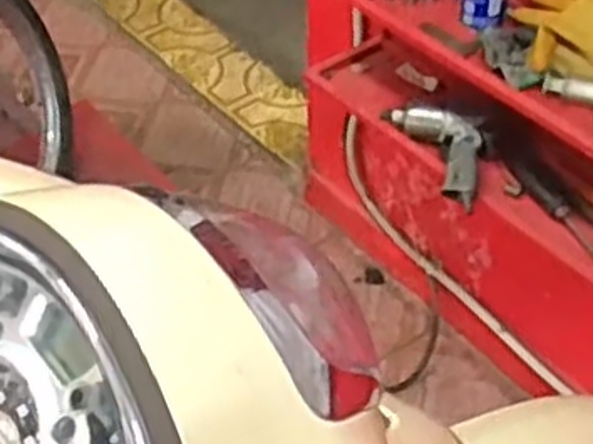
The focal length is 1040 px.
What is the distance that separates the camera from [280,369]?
0.46 meters

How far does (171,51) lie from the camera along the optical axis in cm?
256.8

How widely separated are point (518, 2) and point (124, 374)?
1.12 metres

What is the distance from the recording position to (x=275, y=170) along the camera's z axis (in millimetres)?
2298

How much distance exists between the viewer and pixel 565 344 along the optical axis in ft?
5.55

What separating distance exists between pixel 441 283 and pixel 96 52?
1.15 metres

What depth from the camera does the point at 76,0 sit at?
2732mm

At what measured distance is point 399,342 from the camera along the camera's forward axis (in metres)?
1.94

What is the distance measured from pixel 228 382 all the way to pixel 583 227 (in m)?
1.07

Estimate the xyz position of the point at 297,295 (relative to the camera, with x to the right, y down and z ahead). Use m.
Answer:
(0.000, 0.039, 0.563)

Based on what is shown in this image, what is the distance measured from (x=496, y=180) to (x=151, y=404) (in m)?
1.12

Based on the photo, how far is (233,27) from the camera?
288.1cm

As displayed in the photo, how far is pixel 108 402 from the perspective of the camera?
43.7 centimetres

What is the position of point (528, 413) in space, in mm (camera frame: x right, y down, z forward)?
(200, 164, 931)

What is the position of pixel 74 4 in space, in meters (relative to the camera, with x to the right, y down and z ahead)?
(-0.593, -0.581, 2.720)

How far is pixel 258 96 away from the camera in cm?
243.9
